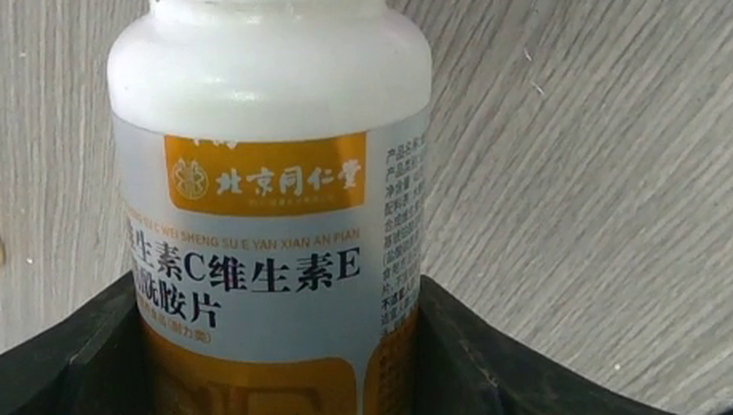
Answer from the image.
Q1. How much farther from the camera is the point at (x=417, y=321) than the point at (x=265, y=34)?
A1. approx. 3.4 centimeters

Q2. Tell me the distance from the camera to the point at (x=628, y=342).
A2. approx. 22.9 centimeters

Q3. Find the distance between the point at (x=147, y=131) and the camera.
A3. approx. 9.0 centimeters

Q4. Tell me the distance between the point at (x=294, y=380) and the point at (x=203, y=208).
A4. approx. 3.0 centimeters

